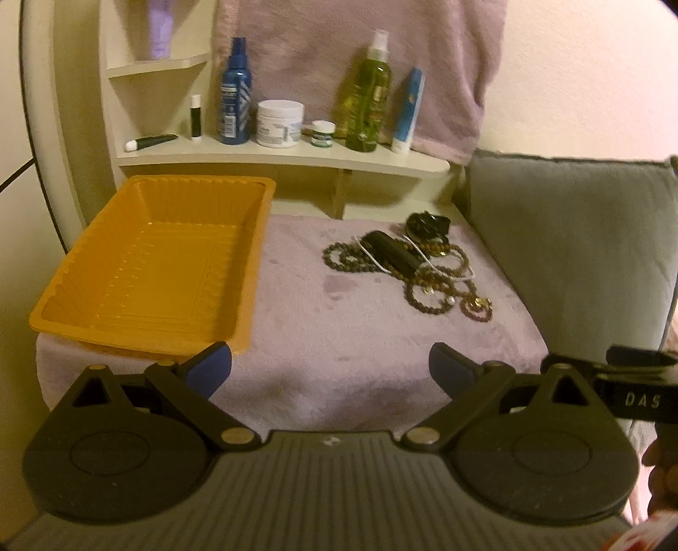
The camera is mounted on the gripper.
viewer distance to point (189, 300) ... 12.7 inches.
point (467, 325) depth value ... 13.8 inches.
camera depth of point (310, 319) ... 13.1 inches.
sensor-to-point (541, 336) distance ... 13.2 inches.
